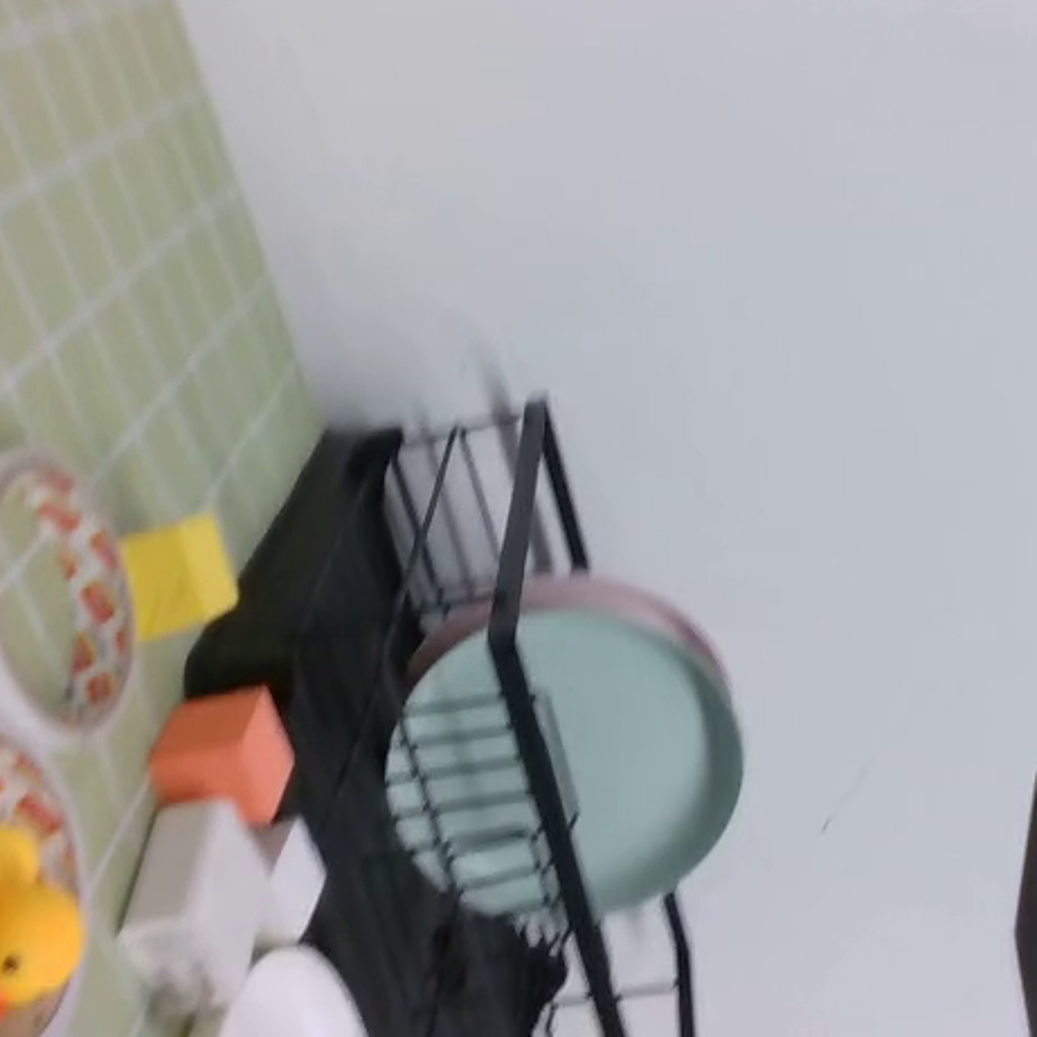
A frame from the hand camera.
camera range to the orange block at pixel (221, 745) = 19.2 inches
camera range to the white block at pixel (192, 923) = 17.4 inches
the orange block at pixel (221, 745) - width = 1.9 inches
